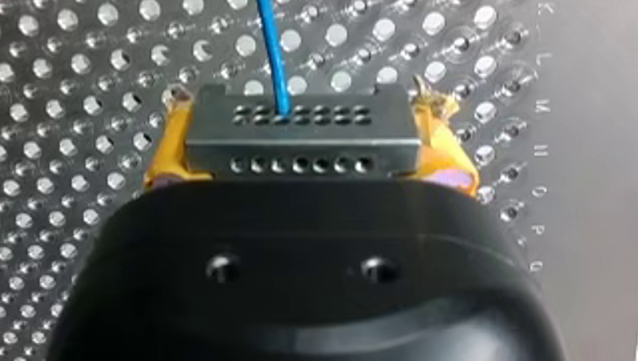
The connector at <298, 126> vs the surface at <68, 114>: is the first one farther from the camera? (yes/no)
no
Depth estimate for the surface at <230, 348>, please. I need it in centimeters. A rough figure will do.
7 cm
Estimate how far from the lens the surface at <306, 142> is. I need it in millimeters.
120 mm
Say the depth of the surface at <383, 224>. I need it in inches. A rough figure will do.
3 in
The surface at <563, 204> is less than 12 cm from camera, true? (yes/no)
no
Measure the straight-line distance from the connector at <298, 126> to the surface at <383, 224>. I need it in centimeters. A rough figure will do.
4 cm
